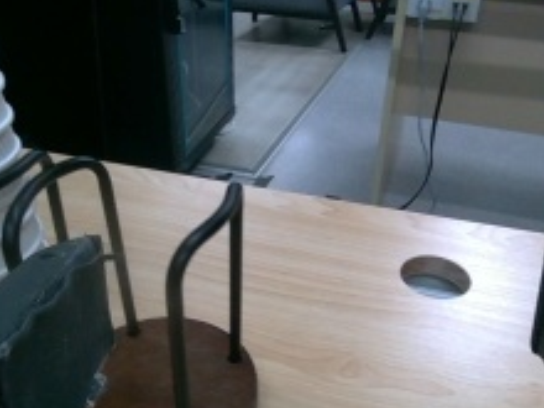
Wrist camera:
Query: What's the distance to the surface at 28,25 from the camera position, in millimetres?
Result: 1360 millimetres
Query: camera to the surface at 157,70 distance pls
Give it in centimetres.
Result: 150.4 centimetres
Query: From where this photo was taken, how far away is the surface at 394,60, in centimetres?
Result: 146.0 centimetres
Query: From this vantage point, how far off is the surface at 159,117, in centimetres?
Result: 156.9 centimetres
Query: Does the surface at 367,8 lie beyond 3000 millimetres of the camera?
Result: yes
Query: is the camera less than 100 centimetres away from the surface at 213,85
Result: no
